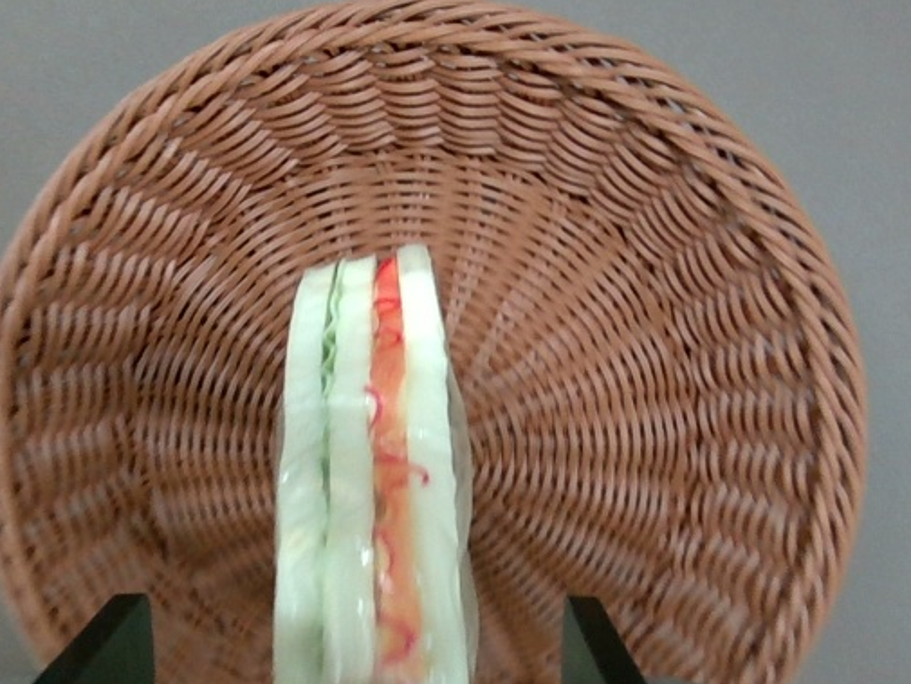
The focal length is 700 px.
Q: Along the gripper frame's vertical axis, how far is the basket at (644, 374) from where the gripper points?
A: 38 millimeters up
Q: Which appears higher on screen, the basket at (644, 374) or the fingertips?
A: the basket at (644, 374)
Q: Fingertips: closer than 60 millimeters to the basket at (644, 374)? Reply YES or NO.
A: NO
